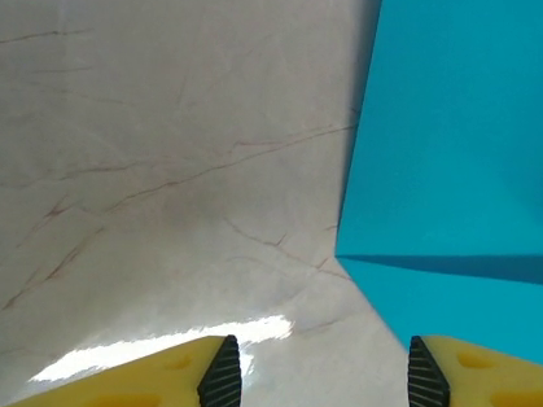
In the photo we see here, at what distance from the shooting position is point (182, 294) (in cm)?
11.6

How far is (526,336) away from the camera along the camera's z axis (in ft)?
0.515

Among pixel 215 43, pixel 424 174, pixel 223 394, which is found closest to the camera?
pixel 223 394

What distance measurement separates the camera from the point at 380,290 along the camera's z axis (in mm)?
142

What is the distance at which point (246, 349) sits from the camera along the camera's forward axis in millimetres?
127

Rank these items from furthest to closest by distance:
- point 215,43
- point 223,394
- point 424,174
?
1. point 424,174
2. point 215,43
3. point 223,394

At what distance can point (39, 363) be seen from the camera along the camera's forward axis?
0.105m

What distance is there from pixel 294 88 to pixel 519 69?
6.6 cm

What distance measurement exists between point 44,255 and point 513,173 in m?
0.123

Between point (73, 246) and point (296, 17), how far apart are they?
0.222 feet

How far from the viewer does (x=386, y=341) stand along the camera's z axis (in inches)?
5.91

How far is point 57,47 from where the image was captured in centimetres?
9.3

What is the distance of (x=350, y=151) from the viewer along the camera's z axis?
0.423 feet

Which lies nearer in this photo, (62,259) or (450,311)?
(62,259)

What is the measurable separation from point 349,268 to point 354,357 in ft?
0.089

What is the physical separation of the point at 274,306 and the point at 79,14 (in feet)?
0.255

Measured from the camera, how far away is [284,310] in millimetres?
130

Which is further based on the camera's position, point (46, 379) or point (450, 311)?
point (450, 311)

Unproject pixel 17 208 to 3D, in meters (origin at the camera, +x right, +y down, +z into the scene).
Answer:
(-0.046, 0.001, 0.097)

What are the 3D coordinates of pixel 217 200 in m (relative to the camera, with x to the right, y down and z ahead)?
(-0.012, -0.001, 0.115)

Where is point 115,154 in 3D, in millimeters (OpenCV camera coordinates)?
(-30, -10, 103)

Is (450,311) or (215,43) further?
(450,311)
